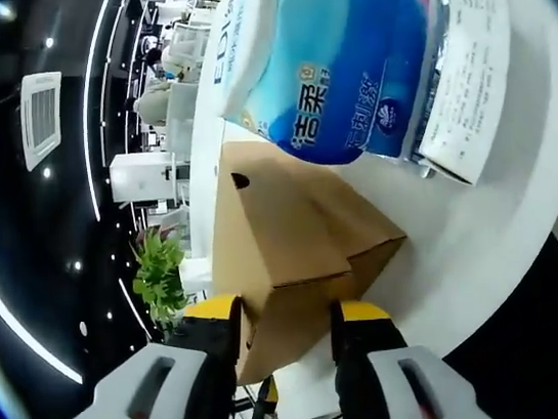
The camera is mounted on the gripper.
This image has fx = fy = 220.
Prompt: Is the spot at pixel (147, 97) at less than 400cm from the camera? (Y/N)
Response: Y

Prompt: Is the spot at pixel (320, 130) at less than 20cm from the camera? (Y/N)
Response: Y

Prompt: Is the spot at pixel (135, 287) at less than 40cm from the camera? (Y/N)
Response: N

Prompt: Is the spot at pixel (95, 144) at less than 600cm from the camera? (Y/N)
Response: Y

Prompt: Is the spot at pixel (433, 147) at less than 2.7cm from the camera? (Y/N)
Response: N

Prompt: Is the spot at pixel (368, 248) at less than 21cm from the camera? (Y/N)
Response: Y

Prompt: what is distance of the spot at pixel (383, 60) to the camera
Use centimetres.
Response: about 7.0cm

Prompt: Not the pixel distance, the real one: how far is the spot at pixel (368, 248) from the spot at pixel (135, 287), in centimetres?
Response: about 85.3cm

